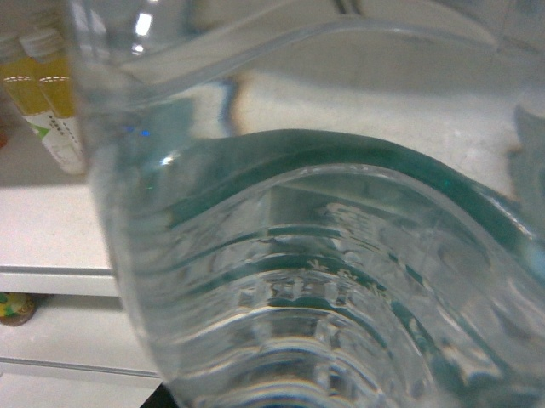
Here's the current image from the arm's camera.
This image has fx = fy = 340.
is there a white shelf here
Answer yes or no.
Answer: yes
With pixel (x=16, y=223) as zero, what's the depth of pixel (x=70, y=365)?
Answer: ~15.4 cm
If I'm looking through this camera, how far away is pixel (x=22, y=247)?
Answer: ~37.4 cm
